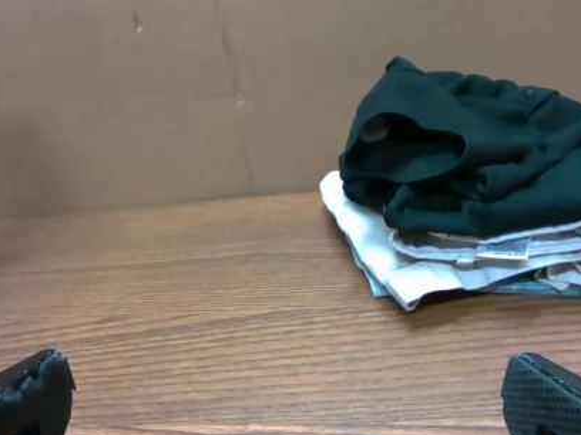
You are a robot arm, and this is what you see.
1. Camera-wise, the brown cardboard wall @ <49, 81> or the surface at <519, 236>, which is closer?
the surface at <519, 236>
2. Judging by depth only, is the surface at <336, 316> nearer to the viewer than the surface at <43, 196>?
yes
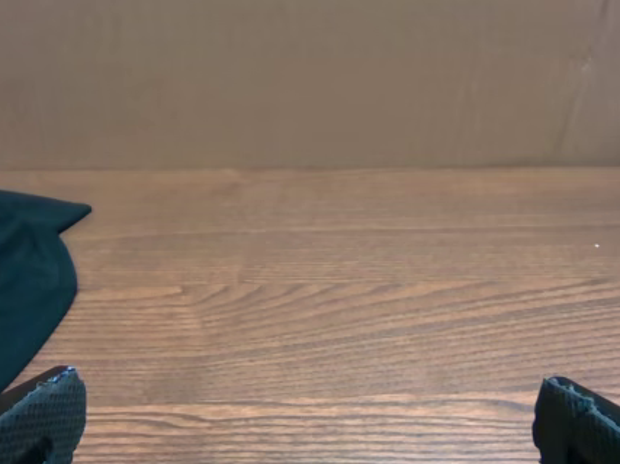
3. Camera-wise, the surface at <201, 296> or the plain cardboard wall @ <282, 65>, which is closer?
the surface at <201, 296>
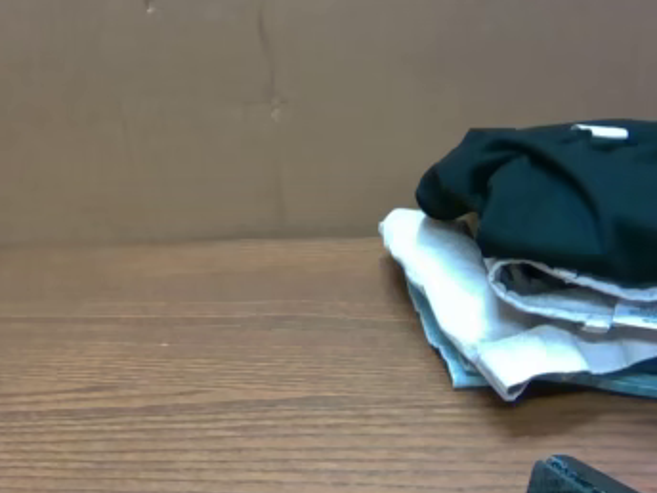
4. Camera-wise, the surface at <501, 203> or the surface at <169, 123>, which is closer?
the surface at <501, 203>
